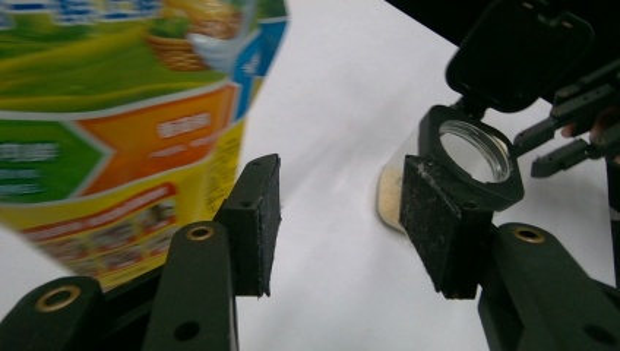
Next: the spot at (344, 278) or the spot at (337, 129), which is closer to the camera?
The spot at (344, 278).
distance from camera to the spot at (487, 92)? A rough figure will do.
About 10 inches.
How much more distant from the viewpoint is the spot at (75, 148) than the spot at (203, 228)? A rough figure will do.
About 1 inch.
Along the viewing direction, how far away is the spot at (544, 107)? A rough figure will do.
About 19 inches.
Based on this photo, what's the distance between the spot at (75, 148) and the spot at (337, 129)? A rough figure will do.
About 9 inches.
please estimate depth for the spot at (247, 212)
A rough figure will do.
About 3 inches.
Estimate the real-world distance between the spot at (247, 212) and the spot at (344, 278). A rough figure will do.
About 7 inches.
